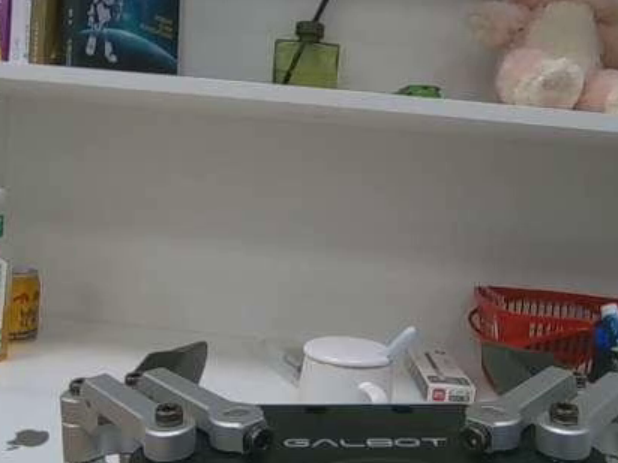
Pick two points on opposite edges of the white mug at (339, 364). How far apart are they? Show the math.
Actual size ≈ 8.4 cm
Opposite edges: (302, 364), (396, 364)
Apparent size = 396 - 302 = 94 px
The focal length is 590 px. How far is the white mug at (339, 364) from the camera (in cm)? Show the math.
Depth = focal length · actual size / apparent size = 590 · 8.4 / 94 = 52.7 cm
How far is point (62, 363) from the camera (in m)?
0.702
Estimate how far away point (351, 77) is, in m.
0.837
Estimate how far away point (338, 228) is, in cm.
85.2
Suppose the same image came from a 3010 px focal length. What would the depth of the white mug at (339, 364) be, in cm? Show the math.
Depth = focal length · actual size / apparent size = 3010 · 8.4 / 94 = 269.0 cm
